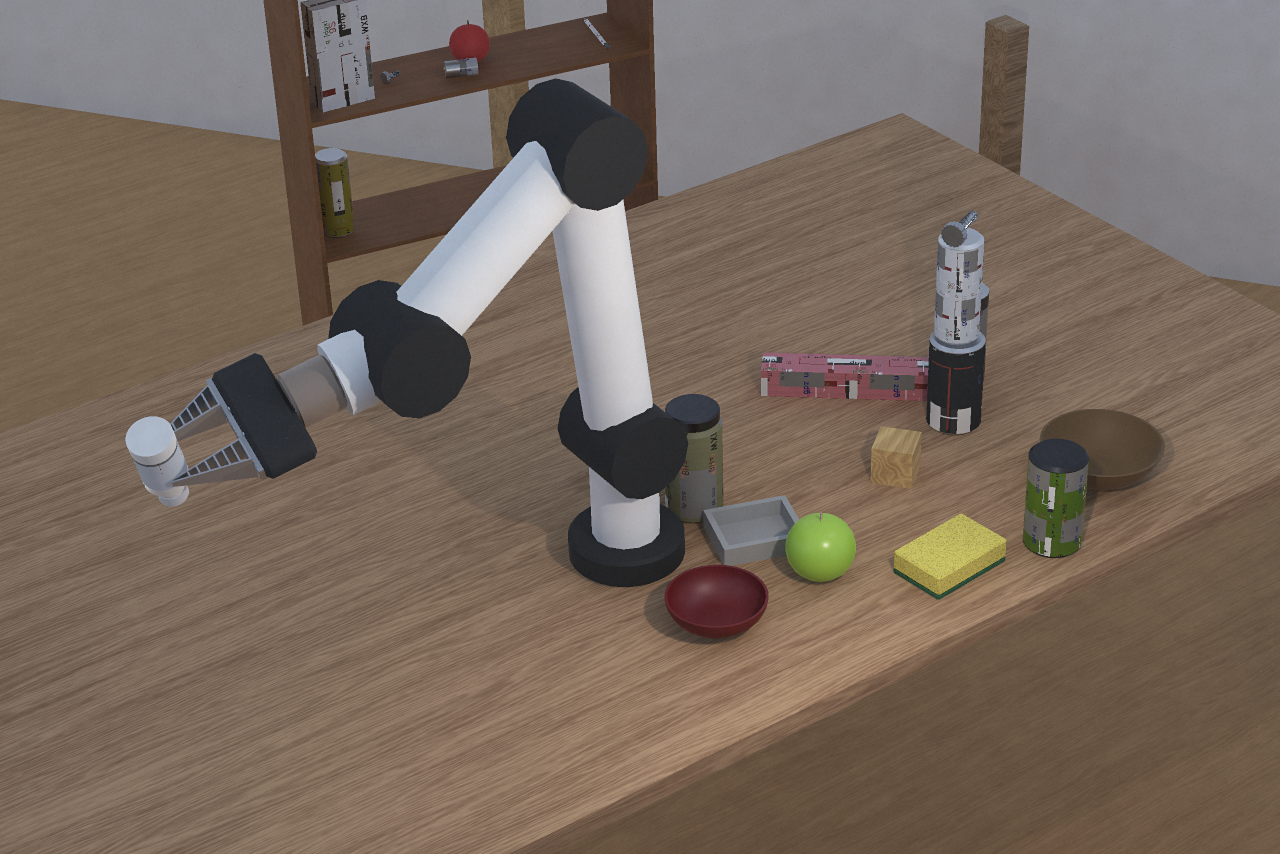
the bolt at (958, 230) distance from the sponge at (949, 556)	38cm
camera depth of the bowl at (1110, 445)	290cm
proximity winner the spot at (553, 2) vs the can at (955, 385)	the can at (955, 385)
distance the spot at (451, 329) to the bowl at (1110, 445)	92cm
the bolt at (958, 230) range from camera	279cm
